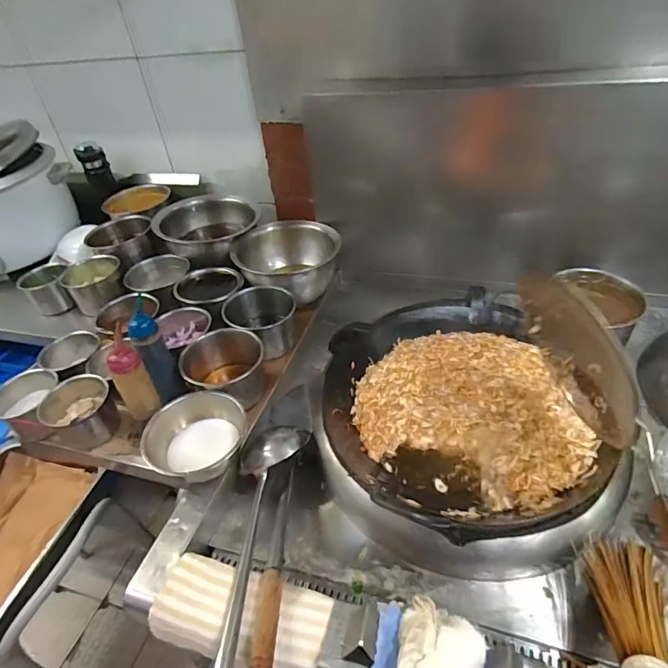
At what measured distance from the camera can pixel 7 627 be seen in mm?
882

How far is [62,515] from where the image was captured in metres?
1.159

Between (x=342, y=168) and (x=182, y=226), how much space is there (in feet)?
1.677

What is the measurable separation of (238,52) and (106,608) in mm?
1686

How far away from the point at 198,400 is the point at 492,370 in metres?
0.528

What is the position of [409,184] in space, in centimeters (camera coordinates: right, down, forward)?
(20.9, -41.6, 123.8)

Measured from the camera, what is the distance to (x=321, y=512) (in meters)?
0.801

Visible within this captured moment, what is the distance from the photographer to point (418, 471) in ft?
2.207

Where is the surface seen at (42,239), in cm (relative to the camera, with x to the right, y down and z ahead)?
(-88.4, -28.8, 134.5)

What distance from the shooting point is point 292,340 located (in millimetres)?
1036

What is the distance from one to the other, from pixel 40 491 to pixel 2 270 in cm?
64.2

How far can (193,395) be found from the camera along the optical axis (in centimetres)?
80.6

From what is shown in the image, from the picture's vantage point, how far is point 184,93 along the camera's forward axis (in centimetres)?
118.7

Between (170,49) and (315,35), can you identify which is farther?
(170,49)

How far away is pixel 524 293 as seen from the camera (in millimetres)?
663

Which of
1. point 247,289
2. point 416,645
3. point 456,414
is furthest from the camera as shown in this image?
point 247,289

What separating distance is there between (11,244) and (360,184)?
3.348 ft

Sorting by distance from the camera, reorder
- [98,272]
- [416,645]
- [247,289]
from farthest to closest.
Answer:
[98,272], [247,289], [416,645]

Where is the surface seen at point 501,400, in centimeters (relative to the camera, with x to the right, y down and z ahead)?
(27.6, 11.0, 73.3)

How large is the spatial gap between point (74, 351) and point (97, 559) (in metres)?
0.939

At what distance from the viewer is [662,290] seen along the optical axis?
1.201 meters

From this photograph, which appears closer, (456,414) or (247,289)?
(456,414)

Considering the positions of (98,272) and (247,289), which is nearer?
(247,289)
